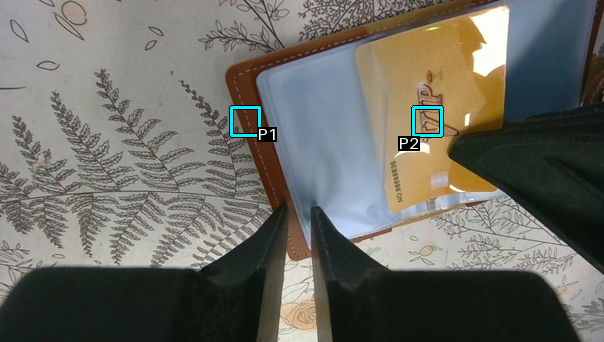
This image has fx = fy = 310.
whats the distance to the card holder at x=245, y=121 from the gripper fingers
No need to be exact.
2 in

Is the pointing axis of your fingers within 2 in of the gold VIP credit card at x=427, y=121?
No

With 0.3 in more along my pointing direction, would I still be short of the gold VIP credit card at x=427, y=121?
Yes

